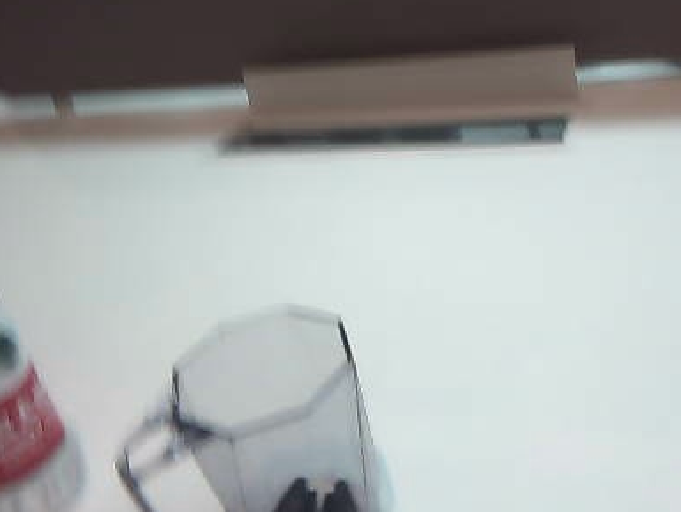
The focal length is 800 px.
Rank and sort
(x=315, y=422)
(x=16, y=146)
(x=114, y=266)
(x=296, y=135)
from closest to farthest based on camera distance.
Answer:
1. (x=315, y=422)
2. (x=114, y=266)
3. (x=296, y=135)
4. (x=16, y=146)

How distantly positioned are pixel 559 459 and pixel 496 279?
0.550 feet

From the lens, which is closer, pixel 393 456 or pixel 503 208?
pixel 393 456

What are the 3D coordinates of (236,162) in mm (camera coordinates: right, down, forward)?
(-108, -97, 836)

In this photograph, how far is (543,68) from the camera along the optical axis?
0.77 meters

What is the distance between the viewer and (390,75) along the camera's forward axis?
84.1 centimetres

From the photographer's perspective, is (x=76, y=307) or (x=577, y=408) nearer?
(x=577, y=408)

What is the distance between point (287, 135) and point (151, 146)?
0.557ft

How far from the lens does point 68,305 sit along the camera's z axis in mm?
657

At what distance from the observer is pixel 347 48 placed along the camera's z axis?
88.5 cm

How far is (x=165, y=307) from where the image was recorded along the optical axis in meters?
0.62

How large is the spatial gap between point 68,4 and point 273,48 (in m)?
0.28

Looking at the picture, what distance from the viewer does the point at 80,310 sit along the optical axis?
2.112 ft

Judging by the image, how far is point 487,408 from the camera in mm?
448

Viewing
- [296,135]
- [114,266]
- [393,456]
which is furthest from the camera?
[296,135]

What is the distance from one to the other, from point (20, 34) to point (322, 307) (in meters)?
0.72

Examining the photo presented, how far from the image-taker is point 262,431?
0.33m

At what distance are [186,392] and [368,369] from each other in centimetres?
16.3

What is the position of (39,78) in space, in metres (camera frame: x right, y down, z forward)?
(-0.403, -0.239, 1.103)

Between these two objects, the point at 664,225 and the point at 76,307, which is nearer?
the point at 664,225

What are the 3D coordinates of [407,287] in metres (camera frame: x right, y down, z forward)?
(0.047, 0.022, 0.566)

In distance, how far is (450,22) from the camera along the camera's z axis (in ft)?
2.69

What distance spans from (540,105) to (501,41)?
8.4 centimetres
